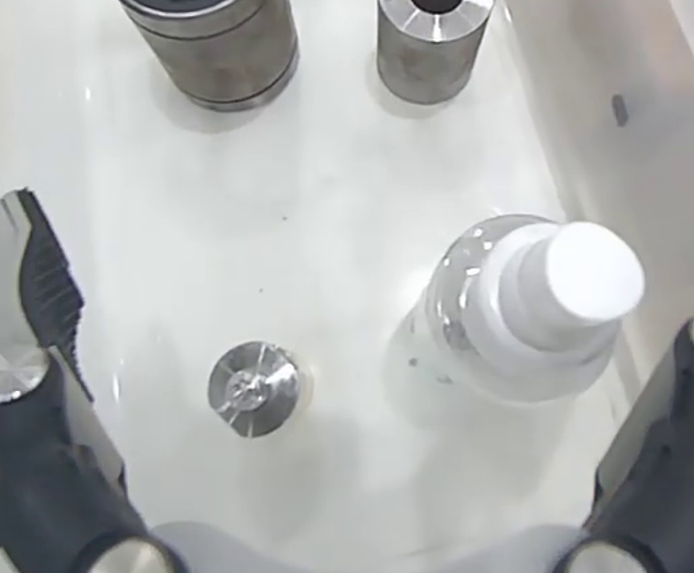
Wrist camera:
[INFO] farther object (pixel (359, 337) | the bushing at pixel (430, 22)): pixel (359, 337)
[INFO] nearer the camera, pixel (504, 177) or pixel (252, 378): pixel (252, 378)
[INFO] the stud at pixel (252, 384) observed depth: 18.7 cm
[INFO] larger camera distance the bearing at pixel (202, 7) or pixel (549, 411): pixel (549, 411)
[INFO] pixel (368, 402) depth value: 23.0 cm
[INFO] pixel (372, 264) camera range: 23.5 cm
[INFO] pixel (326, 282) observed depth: 23.5 cm
